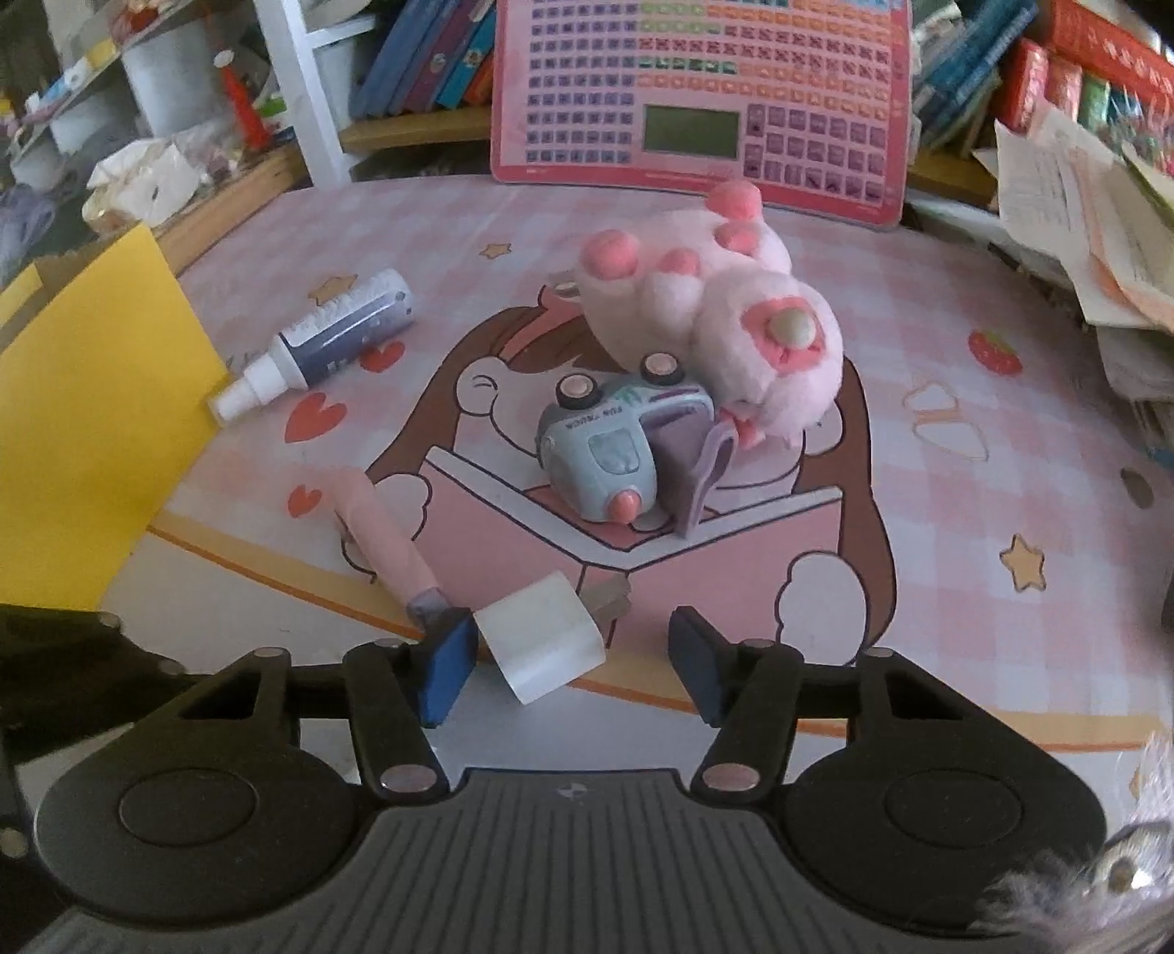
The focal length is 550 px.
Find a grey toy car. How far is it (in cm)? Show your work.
Pixel: (610, 448)
Opposite edges: (537, 426), (733, 449)
Apparent size = √((733 − 537)² + (449 − 426)²) = 197 px
True size ≈ 6.5 cm
Depth = focal length × true size / apparent size = 550 × 6.5 / 197 = 18.1 cm
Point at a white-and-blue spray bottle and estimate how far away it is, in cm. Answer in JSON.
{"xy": [323, 342], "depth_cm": 24.4}
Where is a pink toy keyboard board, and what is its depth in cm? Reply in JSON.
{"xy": [705, 96], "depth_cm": 30.9}
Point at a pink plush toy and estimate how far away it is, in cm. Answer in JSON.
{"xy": [712, 316], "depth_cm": 17.0}
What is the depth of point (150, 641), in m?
0.18
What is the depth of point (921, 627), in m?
0.15
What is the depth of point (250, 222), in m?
0.45
